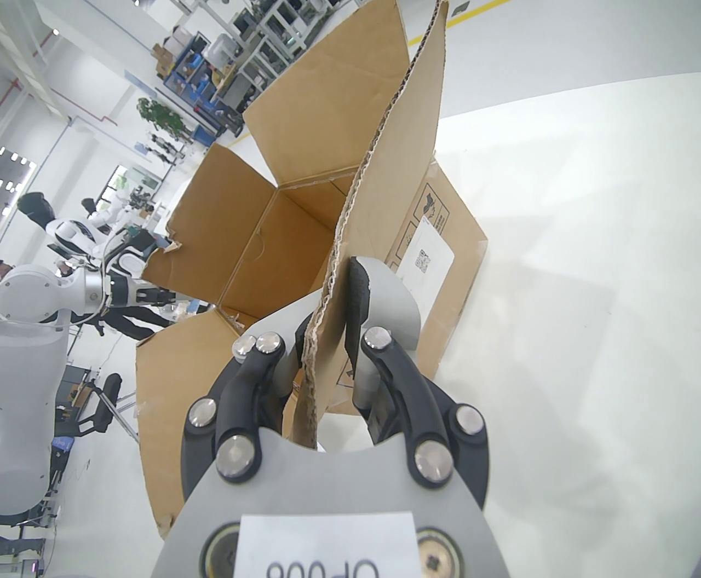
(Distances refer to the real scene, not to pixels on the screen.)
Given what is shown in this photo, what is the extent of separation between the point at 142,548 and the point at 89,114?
7.286 meters

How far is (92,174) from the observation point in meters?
5.226

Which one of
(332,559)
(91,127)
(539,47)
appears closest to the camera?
(332,559)

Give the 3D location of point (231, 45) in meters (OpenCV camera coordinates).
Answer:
(-1.836, -3.955, 4.190)

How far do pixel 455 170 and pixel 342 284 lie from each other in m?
0.388

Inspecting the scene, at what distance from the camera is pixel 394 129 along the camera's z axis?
12.2cm

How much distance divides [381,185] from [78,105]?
7878mm

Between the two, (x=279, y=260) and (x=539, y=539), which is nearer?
(x=539, y=539)

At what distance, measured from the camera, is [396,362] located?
78 millimetres

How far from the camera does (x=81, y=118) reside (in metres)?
4.945

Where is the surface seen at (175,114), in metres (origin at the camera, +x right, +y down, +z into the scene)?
(-3.400, -3.386, 5.196)

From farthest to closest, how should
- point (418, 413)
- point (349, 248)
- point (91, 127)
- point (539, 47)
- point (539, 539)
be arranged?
point (91, 127), point (539, 47), point (539, 539), point (349, 248), point (418, 413)

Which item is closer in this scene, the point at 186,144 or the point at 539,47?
the point at 539,47

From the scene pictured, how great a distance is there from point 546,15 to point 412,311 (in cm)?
230.1

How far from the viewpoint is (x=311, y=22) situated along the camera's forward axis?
3925 millimetres

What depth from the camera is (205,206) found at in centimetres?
37.1

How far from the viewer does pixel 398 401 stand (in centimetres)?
7.1

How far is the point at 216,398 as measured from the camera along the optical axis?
0.240ft

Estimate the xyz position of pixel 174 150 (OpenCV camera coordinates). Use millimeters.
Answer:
(-3649, -2814, 5598)

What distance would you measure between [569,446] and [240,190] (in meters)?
0.483

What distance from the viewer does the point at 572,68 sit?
1079mm

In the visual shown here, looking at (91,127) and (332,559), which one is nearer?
(332,559)

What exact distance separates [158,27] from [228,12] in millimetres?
1413
